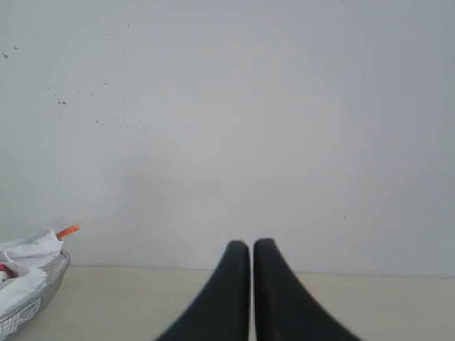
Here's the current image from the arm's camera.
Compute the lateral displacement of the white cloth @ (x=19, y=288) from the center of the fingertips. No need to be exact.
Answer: Left by 9 inches
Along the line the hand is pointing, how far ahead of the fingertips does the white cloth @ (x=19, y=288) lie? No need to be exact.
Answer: 10 inches
